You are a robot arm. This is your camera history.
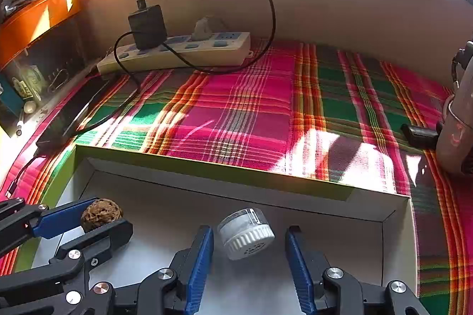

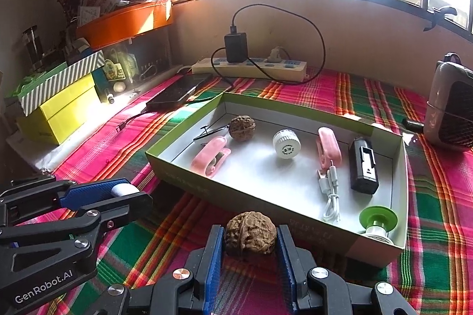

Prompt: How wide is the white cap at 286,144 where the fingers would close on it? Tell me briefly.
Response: Best guess: 3 centimetres.

